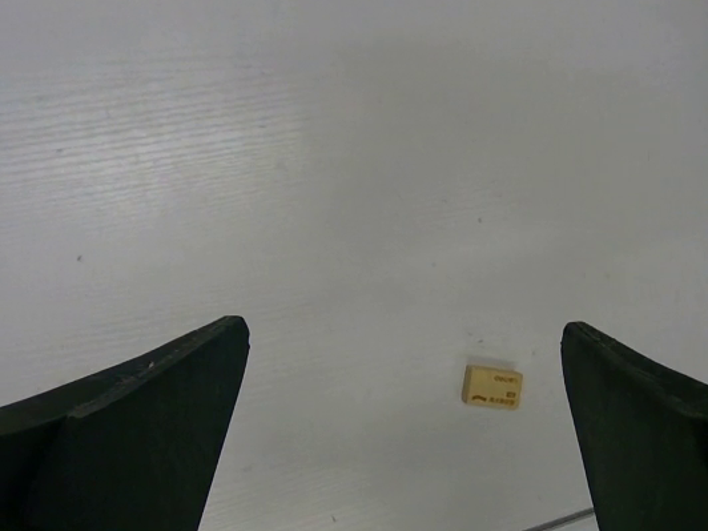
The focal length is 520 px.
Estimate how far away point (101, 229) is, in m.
0.269
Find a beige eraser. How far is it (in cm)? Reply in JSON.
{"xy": [493, 387], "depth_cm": 30.4}
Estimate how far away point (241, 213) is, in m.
0.285
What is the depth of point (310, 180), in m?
0.294
